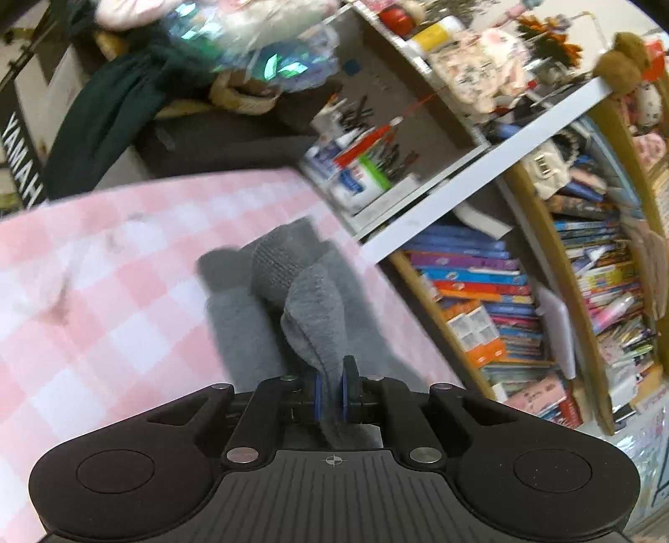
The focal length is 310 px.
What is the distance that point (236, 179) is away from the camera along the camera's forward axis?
0.968 feet

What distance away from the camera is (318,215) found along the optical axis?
0.436 meters

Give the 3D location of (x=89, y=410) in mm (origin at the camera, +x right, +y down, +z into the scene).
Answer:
(-95, 47, 86)

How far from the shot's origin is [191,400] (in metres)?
0.081

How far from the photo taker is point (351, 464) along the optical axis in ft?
0.189

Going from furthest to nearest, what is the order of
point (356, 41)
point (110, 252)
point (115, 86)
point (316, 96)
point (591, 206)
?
point (356, 41)
point (591, 206)
point (316, 96)
point (115, 86)
point (110, 252)

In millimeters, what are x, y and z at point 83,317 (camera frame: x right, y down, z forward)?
(-110, 13, 103)

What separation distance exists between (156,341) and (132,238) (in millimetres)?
63

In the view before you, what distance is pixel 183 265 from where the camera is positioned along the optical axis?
17.5 cm

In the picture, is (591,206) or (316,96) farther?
(591,206)

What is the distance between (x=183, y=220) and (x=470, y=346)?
565mm

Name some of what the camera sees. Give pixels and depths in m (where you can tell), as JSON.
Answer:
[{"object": "dark green cloth", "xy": [109, 105], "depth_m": 0.184}, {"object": "pink checked cloth", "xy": [105, 267], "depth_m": 0.125}, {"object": "white shelf board", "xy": [473, 180], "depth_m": 0.444}, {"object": "grey knitted garment", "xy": [268, 301]}, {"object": "bookshelf", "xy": [494, 301], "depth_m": 0.595}]

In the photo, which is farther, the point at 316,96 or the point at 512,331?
the point at 512,331

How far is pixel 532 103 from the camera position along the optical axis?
0.419 m

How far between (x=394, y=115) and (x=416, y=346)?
1.820 feet

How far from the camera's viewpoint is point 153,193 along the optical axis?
182 millimetres

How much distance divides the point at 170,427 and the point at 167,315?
0.096 metres

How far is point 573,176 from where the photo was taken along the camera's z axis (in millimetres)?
446
